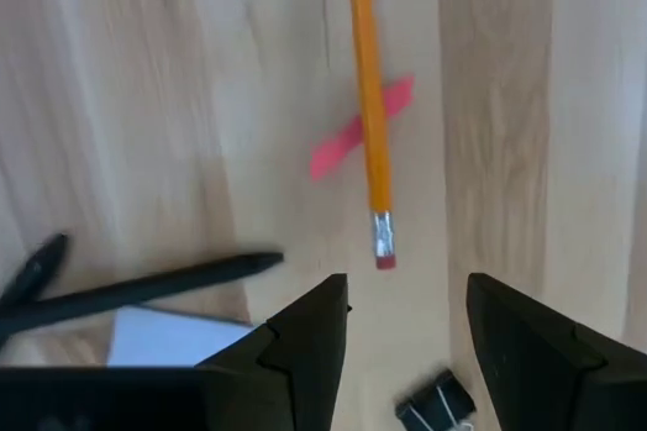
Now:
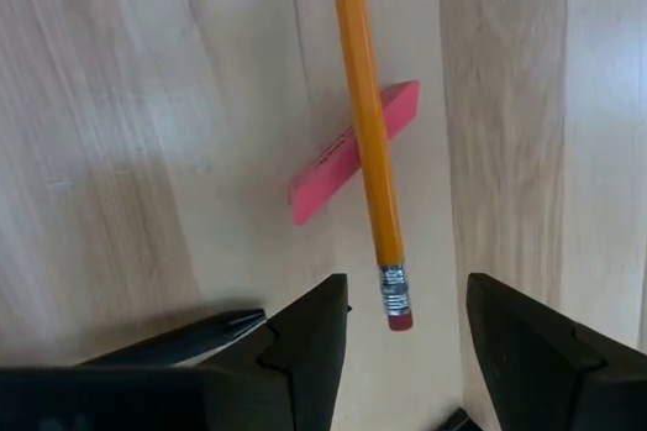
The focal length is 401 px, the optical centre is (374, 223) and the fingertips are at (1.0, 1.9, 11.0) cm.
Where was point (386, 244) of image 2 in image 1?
[376, 192]
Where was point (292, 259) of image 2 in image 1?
[309, 216]
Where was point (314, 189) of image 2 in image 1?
[326, 152]
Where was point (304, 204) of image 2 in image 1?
[318, 163]
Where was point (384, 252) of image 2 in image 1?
[374, 198]
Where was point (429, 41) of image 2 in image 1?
[429, 43]
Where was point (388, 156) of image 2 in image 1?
[385, 128]
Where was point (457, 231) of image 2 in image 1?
[449, 206]
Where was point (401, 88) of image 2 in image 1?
[401, 79]
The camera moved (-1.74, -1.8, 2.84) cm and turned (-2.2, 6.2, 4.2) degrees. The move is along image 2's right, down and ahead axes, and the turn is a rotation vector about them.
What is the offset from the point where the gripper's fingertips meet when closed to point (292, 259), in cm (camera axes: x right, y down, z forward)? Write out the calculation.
Match in image 1: (309, 216)
Lens distortion: small
Corrected for the turn = (309, 216) rotated by (2.2, -6.2, -4.2) degrees = (262, 207)
Parallax in y = 207 − 259 = -52 px
Pixels from centre = 207 − 223 = -16 px
Depth = (focal length × move down − pixels from centre × move ahead) / parallax = (401 × (-1.8) − (-16) × 2.84) / (-52) = (-721.8 − (-45.44)) / (-52) = -676.36 / (-52) = 13.0 cm
Right of the camera = (x − centre x) × depth / focal length = (292 − 374) × 13.0 / 401 = -2.7 cm
Down from the camera = (y − centre y) × depth / focal length = (259 − 223) × 13.0 / 401 = 1.2 cm
From the fingertips = (right, down, depth) − fingertips = (-2.7, 1.2, 13.0) − (1.0, 1.9, 11.0) = (-3.7, -0.7, 2.0) cm
Between the fingers? no
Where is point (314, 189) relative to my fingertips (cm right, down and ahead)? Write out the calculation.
Match in image 1: (326, 152)
Lens distortion: small
Corrected for the turn = (326, 152) rotated by (2.2, -6.2, -4.2) degrees = (275, 140)
Parallax in y = 140 − 189 = -49 px
Pixels from centre = 140 − 223 = -83 px
Depth = (focal length × move down − pixels from centre × move ahead) / parallax = (401 × (-1.8) − (-83) × 2.84) / (-49) = (-721.8 − (-235.72)) / (-49) = -486.08 / (-49) = 9.9 cm
Right of the camera = (x − centre x) × depth / focal length = (314 − 374) × 9.9 / 401 = -1.5 cm
Down from the camera = (y − centre y) × depth / focal length = (189 − 223) × 9.9 / 401 = -0.8 cm
From the fingertips = (right, down, depth) − fingertips = (-1.5, -0.8, 9.9) − (1.0, 1.9, 11.0) = (-2.5, -2.7, -1.1) cm
Between the fingers? no
